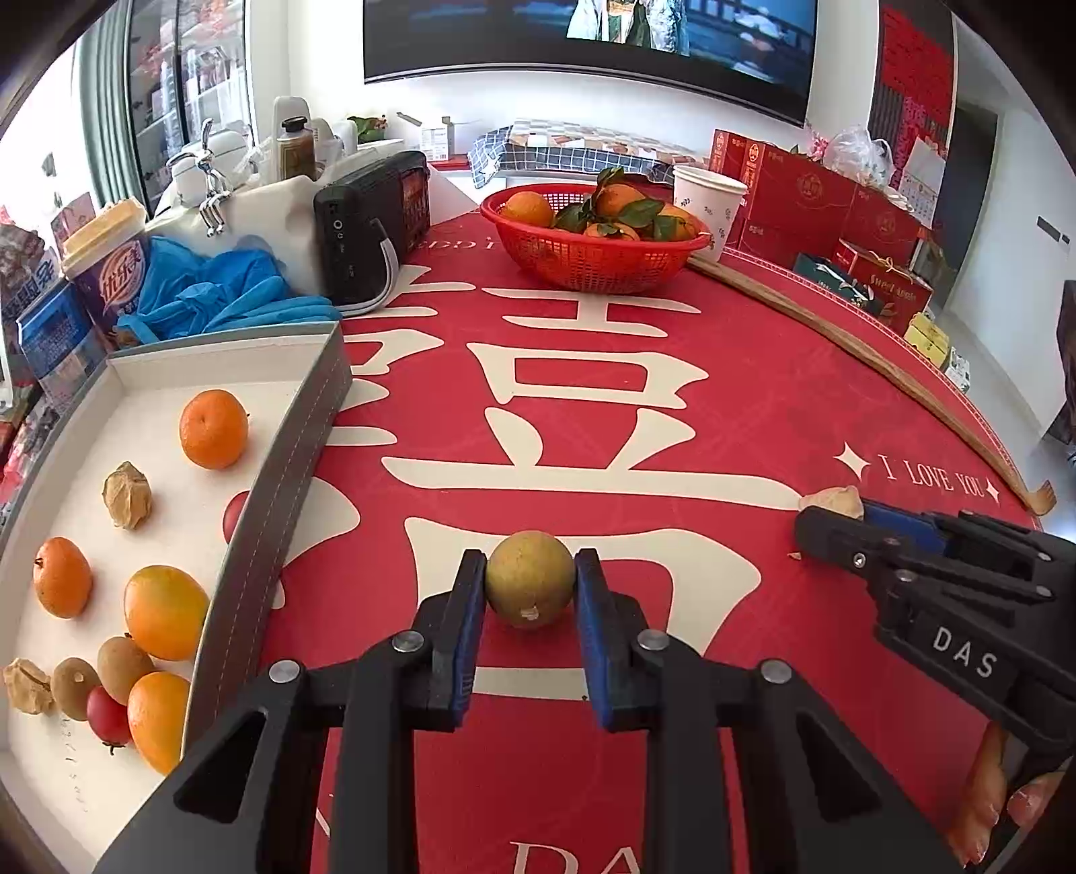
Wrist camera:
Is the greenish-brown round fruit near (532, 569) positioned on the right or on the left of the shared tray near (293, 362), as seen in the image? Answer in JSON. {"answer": "right"}
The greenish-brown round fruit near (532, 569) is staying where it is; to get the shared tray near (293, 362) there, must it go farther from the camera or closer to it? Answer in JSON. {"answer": "closer"}
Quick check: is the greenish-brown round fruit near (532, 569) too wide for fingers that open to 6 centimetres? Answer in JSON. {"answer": false}
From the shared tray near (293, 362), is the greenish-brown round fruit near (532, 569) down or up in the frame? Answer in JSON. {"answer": "down"}
